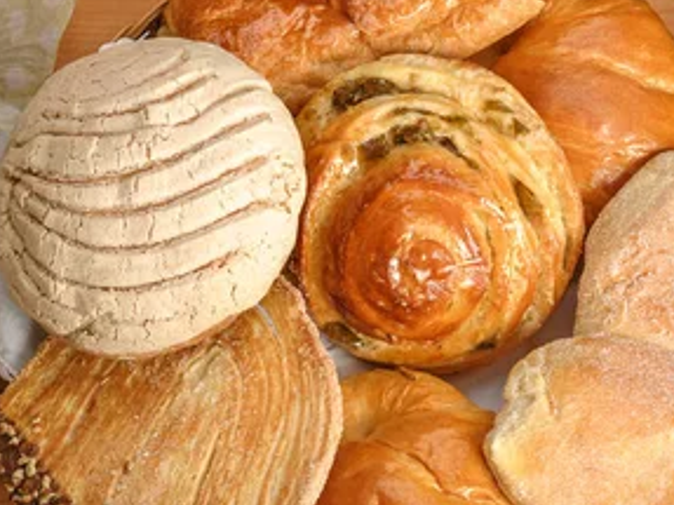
<question>What's the grasp width for the round bread roll at pixel column 149, row 198?</question>
<answer>4.4 in</answer>
<question>From where this photo was taken, how far away is the bread roll at pixel column 632, row 365?</question>
<answer>34.8 in</answer>
<question>Need depth of the round bread roll at pixel column 149, row 198 from the camera.</question>
<answer>34.0 in</answer>
<question>Can you tell how far the seeded pastry is from the camera?</question>
<answer>34.7 in</answer>
